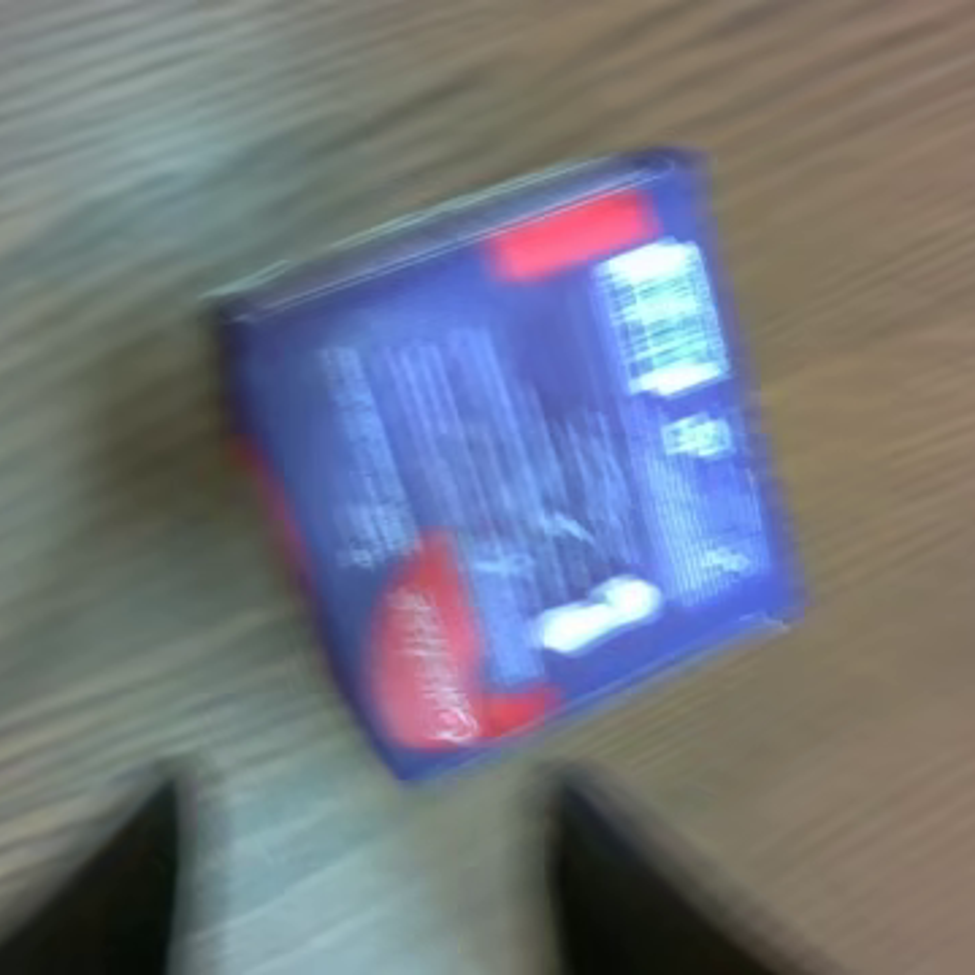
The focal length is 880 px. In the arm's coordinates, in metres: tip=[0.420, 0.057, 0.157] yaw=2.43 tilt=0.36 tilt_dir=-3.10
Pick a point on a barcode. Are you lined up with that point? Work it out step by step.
Barcode: at (656, 280)
Spot straight below the gripper: (213, 505)
Gap right in the picture ≈ 0.090 m
Gap up in the picture ≈ 0.061 m
Picture right, in the arm's axes = (cos(yaw), sin(yaw)) = (cos(2.43), sin(2.43)) = (-0.757, 0.653)
Picture up, in the arm's axes = (-sin(yaw), cos(yaw)) = (-0.653, -0.757)
Move = gap right × picture right + gap up × picture up = 0.090 × (-0.757, 0.653) + 0.061 × (-0.653, -0.757) = (-0.108, 0.013) m
Goal = tip + move = (0.420, 0.057) + (-0.108, 0.013) = (0.312, 0.070) m
Distance to move = √((-0.108)² + 0.013²) = 0.109 m
Lined up (within 0.02 m)? 0.109 ≥ 0.02, so no
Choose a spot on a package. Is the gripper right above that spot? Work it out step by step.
Package: at (494, 421)
Spot straight below the gripper: (213, 505)
Gap right in the picture ≈ 0.053 m
Gap up in the picture ≈ 0.031 m
Picture right, in the arm's axes = (cos(yaw), sin(yaw)) = (cos(2.43), sin(2.43)) = (-0.757, 0.653)
Picture up, in the arm's axes = (-sin(yaw), cos(yaw)) = (-0.653, -0.757)
Move = gap right × picture right + gap up × picture up = 0.053 × (-0.757, 0.653) + 0.031 × (-0.653, -0.757) = (-0.060, 0.011) m
Goal = tip + move = (0.420, 0.057) + (-0.060, 0.011) = (0.360, 0.068) m
Distance to move = √((-0.060)² + 0.011²) = 0.061 m
Lined up (within 0.02 m)? 0.061 ≥ 0.02, so no
